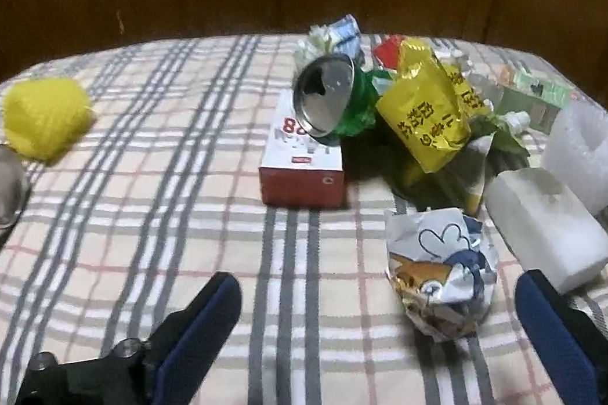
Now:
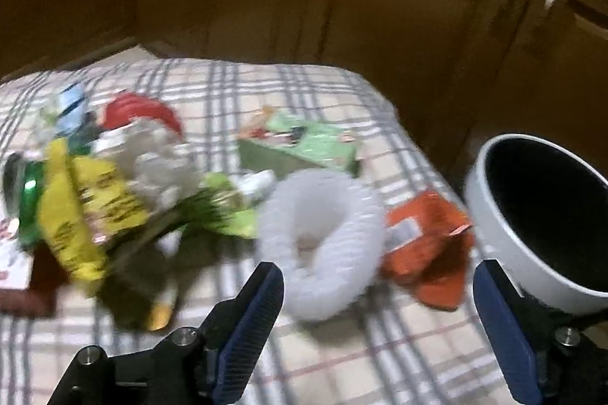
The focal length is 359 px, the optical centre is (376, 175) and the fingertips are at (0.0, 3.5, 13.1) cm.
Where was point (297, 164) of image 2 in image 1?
[547, 108]
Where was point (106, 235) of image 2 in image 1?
[465, 117]
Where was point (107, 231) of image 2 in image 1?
[466, 113]
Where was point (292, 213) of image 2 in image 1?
[580, 126]
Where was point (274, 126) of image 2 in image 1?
[518, 82]
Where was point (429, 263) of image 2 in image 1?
out of view
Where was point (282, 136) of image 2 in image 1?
[527, 90]
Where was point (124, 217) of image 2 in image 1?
[476, 106]
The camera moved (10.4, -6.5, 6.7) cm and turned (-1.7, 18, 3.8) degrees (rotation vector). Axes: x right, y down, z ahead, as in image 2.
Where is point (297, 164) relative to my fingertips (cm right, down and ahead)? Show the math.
Match in image 1: (547, 108)
Lens distortion: too large to triangulate
Estimated depth ≈ 24.6 cm
Right of the camera = (x − centre x) × depth ÷ focal length = (297 − 376) × 24.6 ÷ 359 = -5.4 cm
Down from the camera = (y − centre y) × depth ÷ focal length = (164 − 175) × 24.6 ÷ 359 = -0.8 cm
From the fingertips = (right, down, depth) − fingertips = (-5.4, -0.8, 24.6) − (0.0, 3.5, 13.1) = (-5.4, -4.3, 11.5) cm
Between the fingers? no
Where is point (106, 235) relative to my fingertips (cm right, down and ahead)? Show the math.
Match in image 1: (465, 117)
Lens distortion: too large to triangulate
Estimated depth ≈ 12.0 cm
Right of the camera ≈ -11.6 cm
Down from the camera ≈ 2.6 cm
From the fingertips = (right, down, depth) − fingertips = (-11.6, 2.6, 12.0) − (0.0, 3.5, 13.1) = (-11.6, -0.9, -1.1) cm
Between the fingers? no
